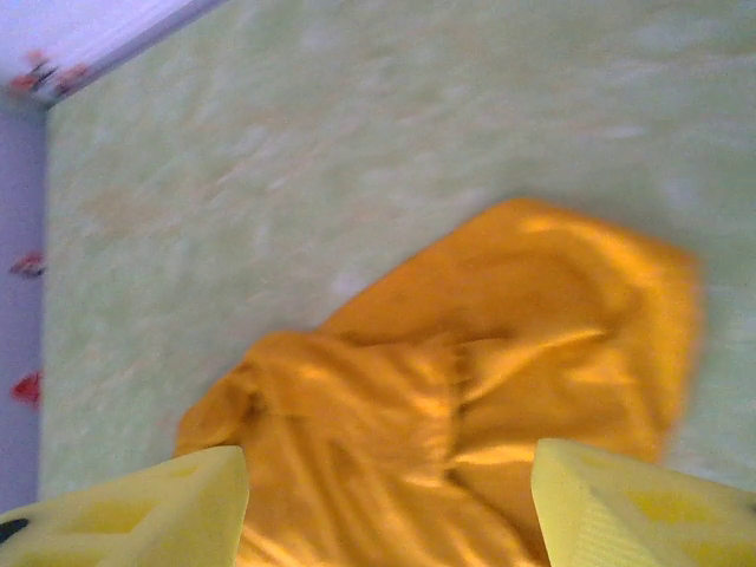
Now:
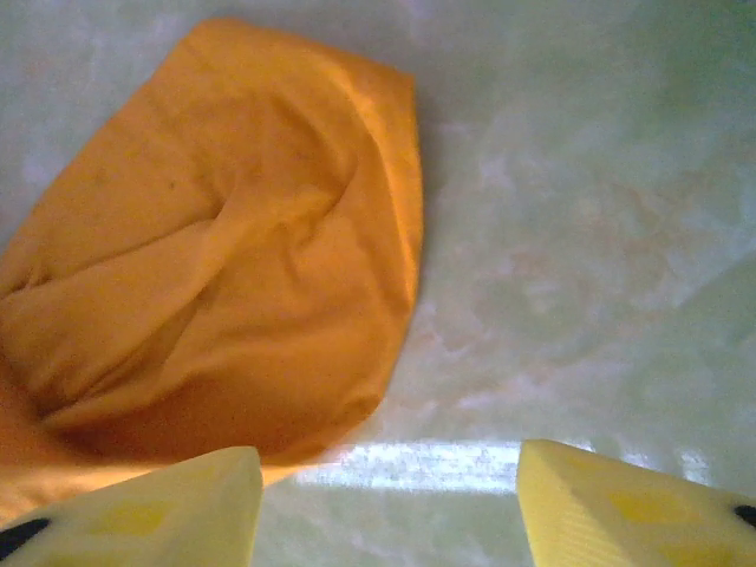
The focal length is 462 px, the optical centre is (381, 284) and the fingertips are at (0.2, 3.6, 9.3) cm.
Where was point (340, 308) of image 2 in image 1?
[603, 419]
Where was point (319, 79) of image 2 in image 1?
[603, 247]
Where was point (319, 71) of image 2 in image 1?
[605, 242]
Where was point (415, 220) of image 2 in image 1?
[683, 358]
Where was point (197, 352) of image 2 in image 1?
[465, 441]
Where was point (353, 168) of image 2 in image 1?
[625, 314]
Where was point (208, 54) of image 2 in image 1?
[507, 221]
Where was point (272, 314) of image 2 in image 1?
[536, 418]
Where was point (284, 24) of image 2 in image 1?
[575, 205]
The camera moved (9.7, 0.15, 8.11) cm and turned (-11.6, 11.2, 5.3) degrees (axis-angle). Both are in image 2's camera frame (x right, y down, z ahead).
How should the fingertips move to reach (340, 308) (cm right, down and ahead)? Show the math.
Match in image 1: (603, 419)
Lens distortion: small
Without the rotation = (603, 419) rotated by (11.6, -11.2, -5.3) degrees = (501, 301)
Disparity in x = 501 - 340 = 161 px
Pixels from centre = 501 - 381 = 120 px
Depth = (focal length × move right - pixels from centre × move ahead) / disparity = (462 × 9.7 - 120 × 8.11) / 161 = (4481.4 - 973.2) / 161 = 3508.2 / 161 = 21.8 cm
Right of the camera = (x - centre x) × depth / focal length = (340 - 381) × 21.8 / 462 = -1.9 cm
Down from the camera = (y - centre y) × depth / focal length = (308 - 284) × 21.8 / 462 = 1.1 cm
Offset = (right, down, depth) - fingertips = (-1.9, 1.1, 21.8) - (0.2, 3.6, 9.3) = (-2.1, -2.5, 12.5) cm
Between the fingers? no
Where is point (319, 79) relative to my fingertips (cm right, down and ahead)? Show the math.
Match in image 1: (603, 247)
Lens distortion: small
Without the rotation = (603, 247) rotated by (11.6, -11.2, -5.3) degrees = (498, 140)
Disparity in x = 498 - 319 = 179 px
Pixels from centre = 498 - 381 = 117 px
Depth = (focal length × move right - pixels from centre × move ahead) / disparity = (462 × 9.7 - 117 × 8.11) / 179 = (4481.4 - 948.87) / 179 = 3532.53 / 179 = 19.7 cm
Right of the camera = (x - centre x) × depth / focal length = (319 - 381) × 19.7 / 462 = -2.6 cm
Down from the camera = (y - centre y) × depth / focal length = (79 - 284) × 19.7 / 462 = -8.7 cm
Offset = (right, down, depth) - fingertips = (-2.6, -8.7, 19.7) - (0.2, 3.6, 9.3) = (-2.8, -12.3, 10.4) cm
Between the fingers? no
